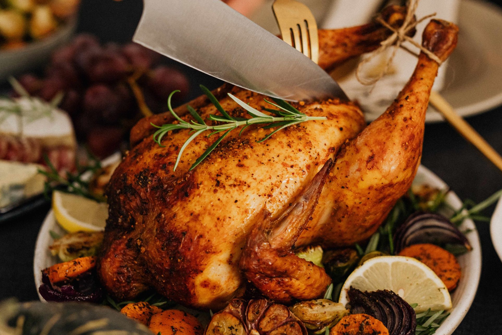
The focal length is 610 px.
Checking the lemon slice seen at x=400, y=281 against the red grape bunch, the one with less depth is the lemon slice.
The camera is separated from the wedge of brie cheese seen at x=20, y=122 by 52 centimetres.
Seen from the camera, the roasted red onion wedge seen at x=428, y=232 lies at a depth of 41 centimetres.
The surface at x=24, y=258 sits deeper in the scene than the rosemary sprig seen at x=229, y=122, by 8 centimetres.
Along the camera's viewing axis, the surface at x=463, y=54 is 62 centimetres out.
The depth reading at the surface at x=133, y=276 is 38 centimetres.
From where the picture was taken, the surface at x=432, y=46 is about 40 centimetres away.
